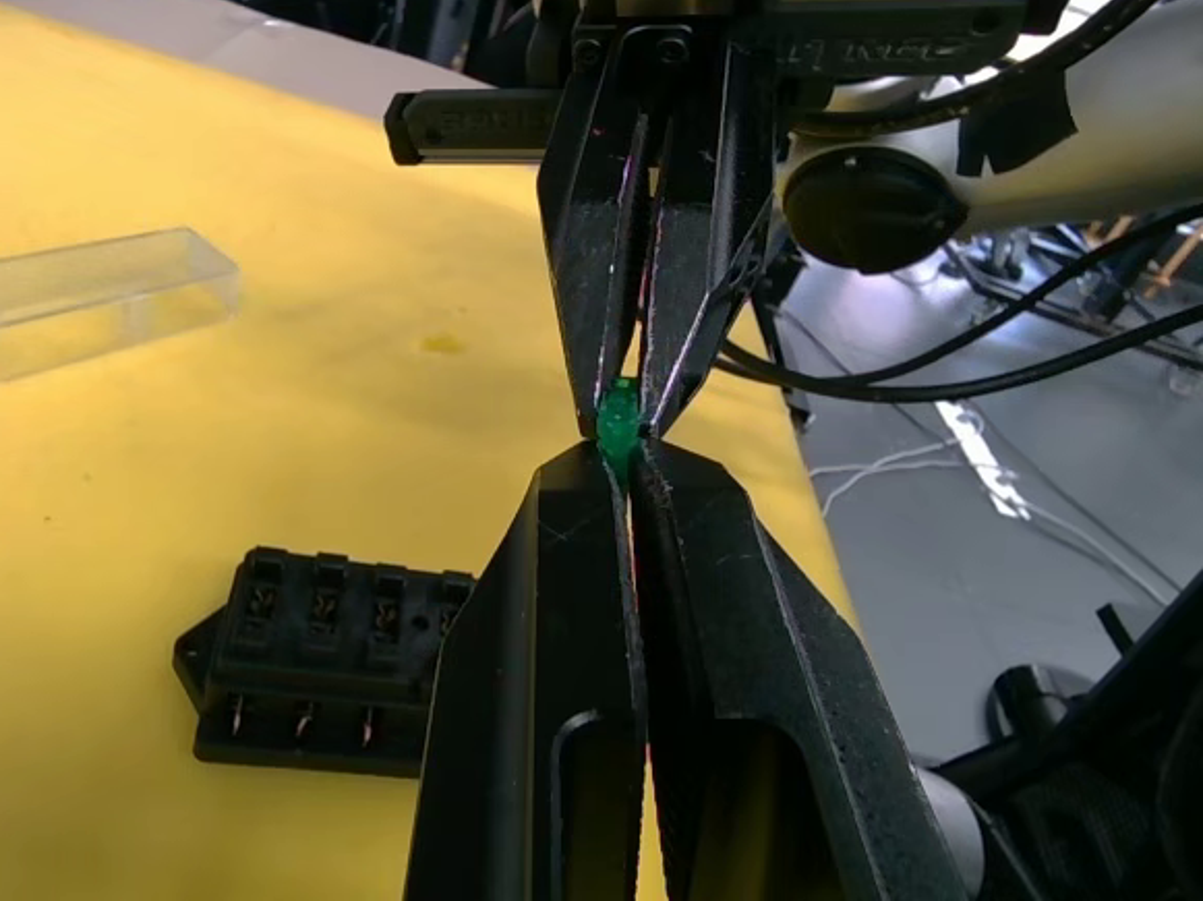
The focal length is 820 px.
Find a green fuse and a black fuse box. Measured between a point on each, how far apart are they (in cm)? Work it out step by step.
Green fuse: at (615, 419), depth ≈ 9.6 cm
Black fuse box: at (307, 674), depth ≈ 18.1 cm
Difference across the image ≈ 8.5 cm
Depth difference = 18.1 − 9.6 = 8.5 cm
Straight-line distance = √(difference across the image² + depth difference²) = √(8.5² + 8.5²) = 12.0 cm
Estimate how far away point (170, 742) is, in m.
0.186
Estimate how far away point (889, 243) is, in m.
0.292
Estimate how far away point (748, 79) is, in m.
0.129
